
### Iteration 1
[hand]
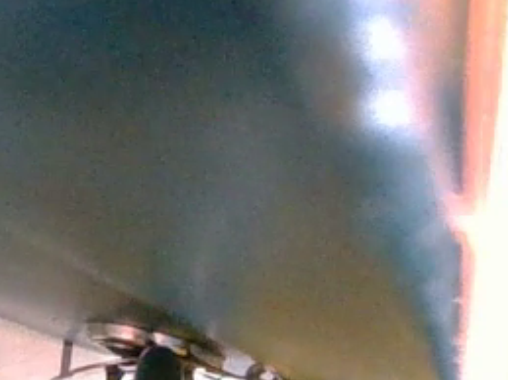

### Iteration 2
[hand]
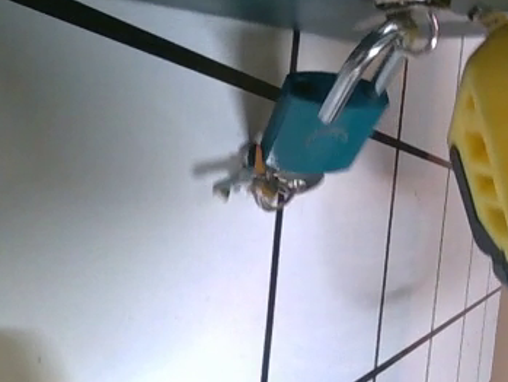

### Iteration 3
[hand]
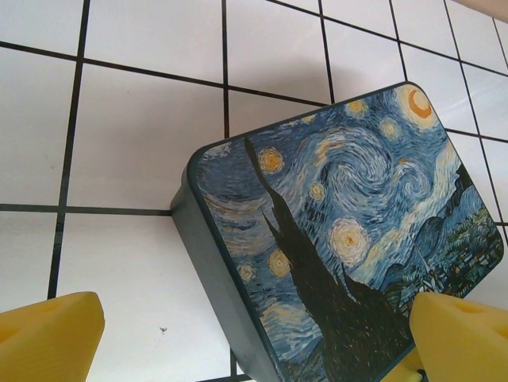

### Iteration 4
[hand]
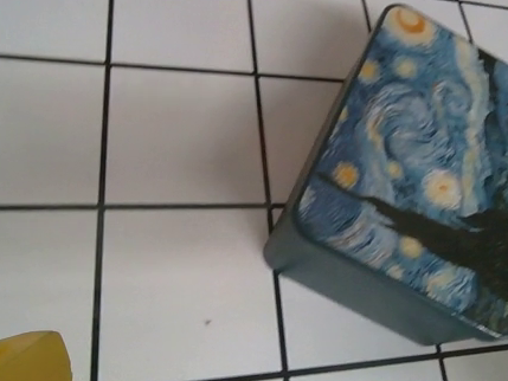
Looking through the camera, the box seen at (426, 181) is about twenty-four centimetres away.
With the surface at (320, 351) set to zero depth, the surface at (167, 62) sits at five centimetres.
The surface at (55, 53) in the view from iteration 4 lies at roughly thirty-one centimetres from the camera.
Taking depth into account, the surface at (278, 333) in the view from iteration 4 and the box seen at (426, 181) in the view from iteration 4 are twelve centimetres apart.
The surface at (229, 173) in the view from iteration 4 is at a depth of thirty centimetres.
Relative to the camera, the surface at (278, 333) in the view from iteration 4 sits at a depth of twenty-seven centimetres.
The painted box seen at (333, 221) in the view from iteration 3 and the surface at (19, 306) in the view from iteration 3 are sixteen centimetres apart.
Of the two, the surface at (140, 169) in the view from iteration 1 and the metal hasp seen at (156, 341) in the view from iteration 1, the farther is the metal hasp seen at (156, 341) in the view from iteration 1.
